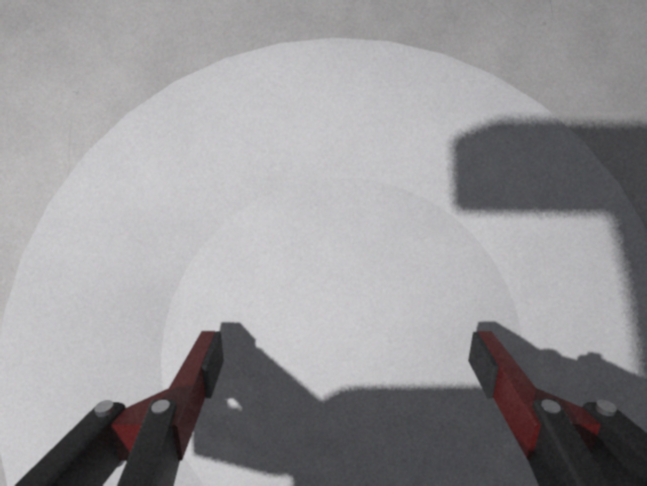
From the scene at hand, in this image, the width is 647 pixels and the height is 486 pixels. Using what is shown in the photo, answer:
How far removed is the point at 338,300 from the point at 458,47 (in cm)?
12.2

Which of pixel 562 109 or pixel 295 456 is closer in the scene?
pixel 295 456

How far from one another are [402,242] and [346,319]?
0.038 m

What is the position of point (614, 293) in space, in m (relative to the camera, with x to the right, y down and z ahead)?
(0.110, 0.019, 0.157)

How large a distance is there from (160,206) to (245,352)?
0.065m

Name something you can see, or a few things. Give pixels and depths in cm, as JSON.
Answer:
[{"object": "plate", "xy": [329, 271], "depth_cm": 16.5}]

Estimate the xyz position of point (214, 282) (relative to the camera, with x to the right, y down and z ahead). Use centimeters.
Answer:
(-4.3, 1.6, 16.3)

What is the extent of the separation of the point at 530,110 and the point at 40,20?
0.207 meters

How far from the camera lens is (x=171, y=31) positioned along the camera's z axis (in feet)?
0.588

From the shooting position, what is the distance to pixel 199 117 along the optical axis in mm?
160

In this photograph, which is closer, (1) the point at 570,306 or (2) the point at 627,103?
(1) the point at 570,306

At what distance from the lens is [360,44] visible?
16.2cm

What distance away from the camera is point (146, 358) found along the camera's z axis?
0.518 ft

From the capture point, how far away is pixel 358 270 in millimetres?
165

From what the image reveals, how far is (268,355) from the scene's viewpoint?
16.1 centimetres

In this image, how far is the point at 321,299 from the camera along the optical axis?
16.4 centimetres

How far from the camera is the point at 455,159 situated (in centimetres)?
16.6
